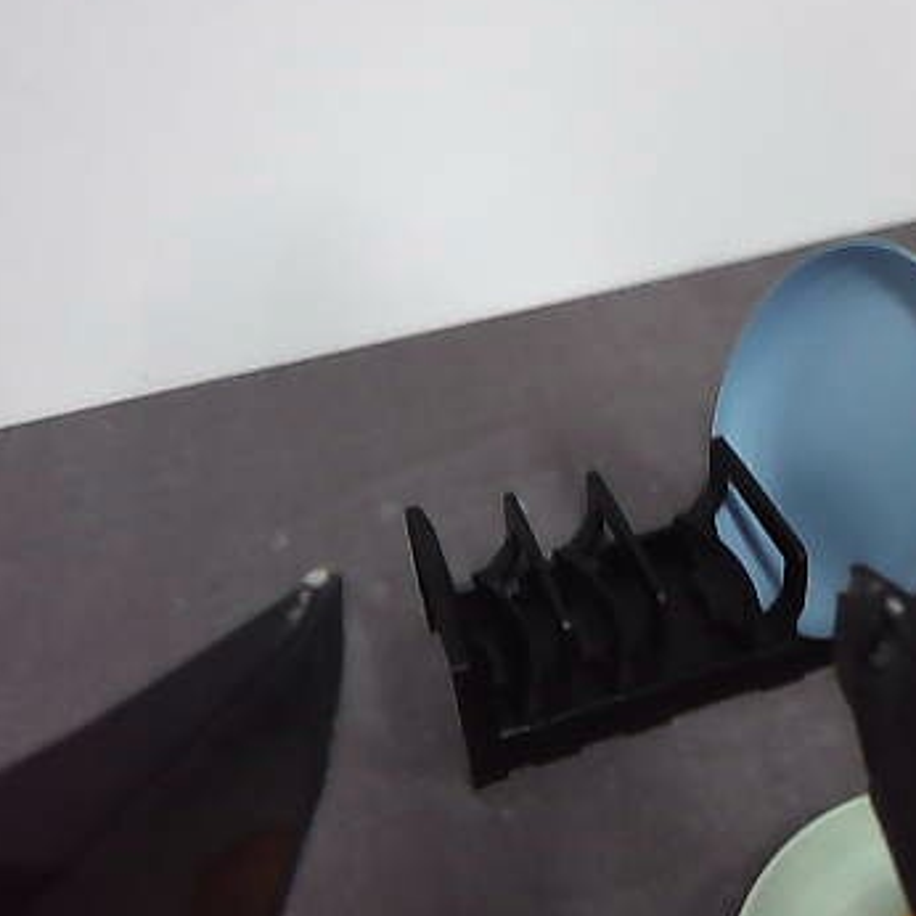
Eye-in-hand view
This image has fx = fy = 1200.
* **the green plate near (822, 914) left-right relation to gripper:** Right.
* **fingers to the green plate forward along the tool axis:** 10.6in.
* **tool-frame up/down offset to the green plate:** Down: 12.3in.
